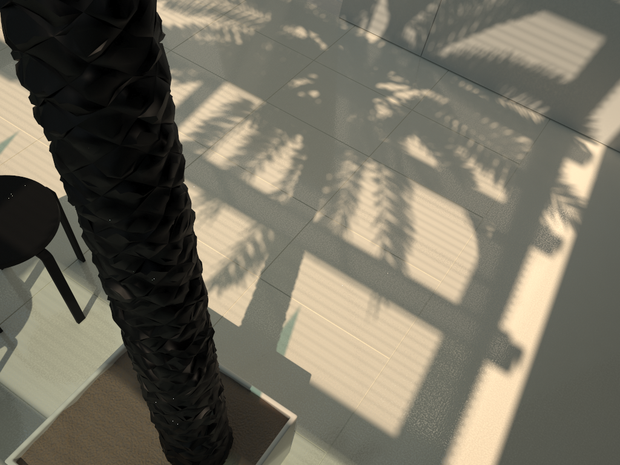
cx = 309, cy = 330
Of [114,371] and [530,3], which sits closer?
[114,371]

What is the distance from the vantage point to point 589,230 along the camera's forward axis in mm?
4491

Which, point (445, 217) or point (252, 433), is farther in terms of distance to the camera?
point (445, 217)

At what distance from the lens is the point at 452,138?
4.91m

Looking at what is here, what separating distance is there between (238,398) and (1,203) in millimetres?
1816

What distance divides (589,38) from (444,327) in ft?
10.0

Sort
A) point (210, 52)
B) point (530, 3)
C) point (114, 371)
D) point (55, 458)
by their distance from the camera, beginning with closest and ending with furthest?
point (55, 458)
point (114, 371)
point (530, 3)
point (210, 52)

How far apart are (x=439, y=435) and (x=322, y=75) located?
12.1 feet

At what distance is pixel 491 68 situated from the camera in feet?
17.0

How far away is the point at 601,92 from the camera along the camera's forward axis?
4.84 m

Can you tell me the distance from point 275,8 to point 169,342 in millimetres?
5453

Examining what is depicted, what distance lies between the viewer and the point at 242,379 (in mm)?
2803

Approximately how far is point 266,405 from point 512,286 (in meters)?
2.37

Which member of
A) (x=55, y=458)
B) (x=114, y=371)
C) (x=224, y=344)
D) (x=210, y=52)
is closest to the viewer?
(x=55, y=458)

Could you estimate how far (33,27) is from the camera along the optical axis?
738 mm

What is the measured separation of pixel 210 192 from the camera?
4.29 meters

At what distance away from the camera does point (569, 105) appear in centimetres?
503

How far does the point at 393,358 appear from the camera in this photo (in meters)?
3.69

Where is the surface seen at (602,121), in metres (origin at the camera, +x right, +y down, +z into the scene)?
(2.75, -1.97, 4.96)

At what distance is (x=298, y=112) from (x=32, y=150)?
7.53ft

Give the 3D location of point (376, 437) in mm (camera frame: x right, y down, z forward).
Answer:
(427, 687, 3397)

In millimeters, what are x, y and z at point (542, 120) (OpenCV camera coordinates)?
(2272, -2054, 5164)

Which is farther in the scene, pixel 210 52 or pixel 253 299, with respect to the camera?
pixel 210 52
